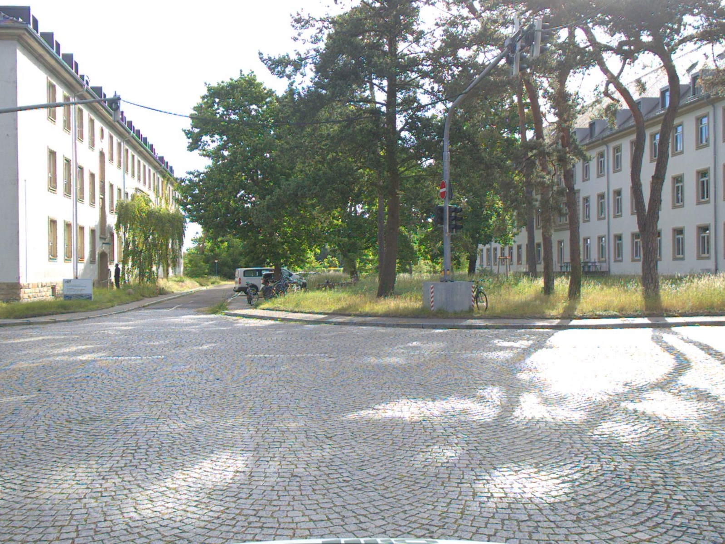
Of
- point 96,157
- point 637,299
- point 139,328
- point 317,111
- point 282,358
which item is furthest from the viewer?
point 96,157

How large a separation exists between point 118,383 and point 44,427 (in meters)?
2.88

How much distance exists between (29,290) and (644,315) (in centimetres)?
2676

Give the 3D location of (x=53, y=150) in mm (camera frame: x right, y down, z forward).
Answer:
(-16359, -6148, 38259)

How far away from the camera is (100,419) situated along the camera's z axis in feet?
25.1

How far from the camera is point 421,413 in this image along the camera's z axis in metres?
8.13

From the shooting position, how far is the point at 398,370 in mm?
11598

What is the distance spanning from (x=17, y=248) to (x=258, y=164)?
13.2 meters

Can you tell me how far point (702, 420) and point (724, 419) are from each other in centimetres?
30

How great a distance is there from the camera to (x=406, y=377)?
424 inches

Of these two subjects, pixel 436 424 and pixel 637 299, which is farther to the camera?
pixel 637 299

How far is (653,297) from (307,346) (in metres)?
13.6

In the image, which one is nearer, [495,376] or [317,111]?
[495,376]

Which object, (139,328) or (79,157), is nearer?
(139,328)

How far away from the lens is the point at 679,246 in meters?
52.9

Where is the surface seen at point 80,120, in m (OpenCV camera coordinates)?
(-17.32, -8.89, 44.50)

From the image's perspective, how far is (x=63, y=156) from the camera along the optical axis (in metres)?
40.2

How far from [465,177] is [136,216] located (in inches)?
1112

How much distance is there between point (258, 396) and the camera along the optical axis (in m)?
9.09

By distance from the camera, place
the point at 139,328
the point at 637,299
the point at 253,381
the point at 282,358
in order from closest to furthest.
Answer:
1. the point at 253,381
2. the point at 282,358
3. the point at 139,328
4. the point at 637,299

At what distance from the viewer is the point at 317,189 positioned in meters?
27.2

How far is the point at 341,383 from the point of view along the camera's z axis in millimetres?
10252

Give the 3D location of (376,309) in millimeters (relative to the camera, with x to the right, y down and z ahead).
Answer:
(469, 1213, 25032)
